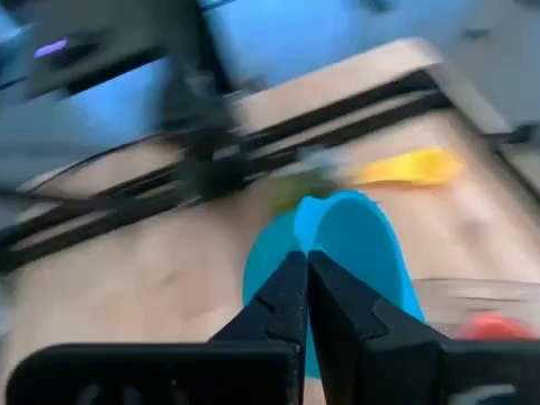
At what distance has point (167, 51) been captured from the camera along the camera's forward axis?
0.462 meters

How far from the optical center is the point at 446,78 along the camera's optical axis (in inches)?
22.15

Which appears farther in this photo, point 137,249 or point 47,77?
point 47,77

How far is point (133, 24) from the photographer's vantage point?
2.531 feet

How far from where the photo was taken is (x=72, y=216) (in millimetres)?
591

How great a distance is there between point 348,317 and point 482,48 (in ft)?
7.115

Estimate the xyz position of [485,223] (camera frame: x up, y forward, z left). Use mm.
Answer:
(-26, 447, -266)

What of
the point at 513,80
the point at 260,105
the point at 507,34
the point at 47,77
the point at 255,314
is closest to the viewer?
the point at 255,314

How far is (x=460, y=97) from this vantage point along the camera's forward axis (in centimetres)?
53.9

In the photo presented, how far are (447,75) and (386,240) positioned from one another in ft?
1.718

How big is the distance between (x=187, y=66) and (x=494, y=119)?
1.386ft

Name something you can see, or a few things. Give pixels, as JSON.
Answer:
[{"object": "light blue cup", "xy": [341, 253]}]

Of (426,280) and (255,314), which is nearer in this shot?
(255,314)

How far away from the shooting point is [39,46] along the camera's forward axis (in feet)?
2.610

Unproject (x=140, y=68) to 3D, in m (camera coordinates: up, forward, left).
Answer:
(0.291, 0.793, 0.281)

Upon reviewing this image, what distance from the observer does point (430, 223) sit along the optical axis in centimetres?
46.3

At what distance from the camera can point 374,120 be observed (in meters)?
0.560

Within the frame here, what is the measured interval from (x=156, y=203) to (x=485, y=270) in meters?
0.452
